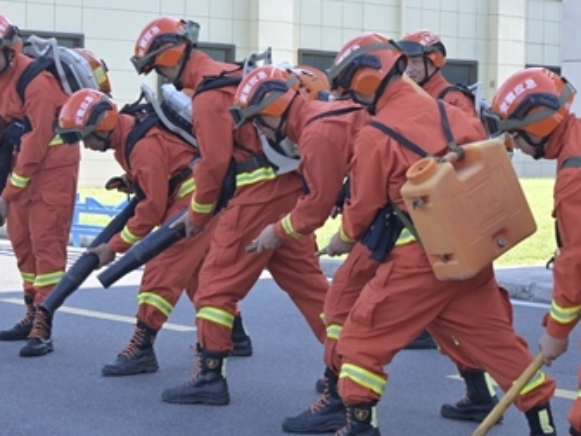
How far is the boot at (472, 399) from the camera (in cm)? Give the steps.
Edges: (481, 370), (453, 420)
Physical size ≈ 22.2 cm
Size in pixels = √((481 − 453)² + (420 − 370)²) = 57 px
Focal length ≈ 1580 px
Depth = focal length × physical size ÷ size in pixels = 1580 × 22.2 ÷ 57 = 615.4 cm
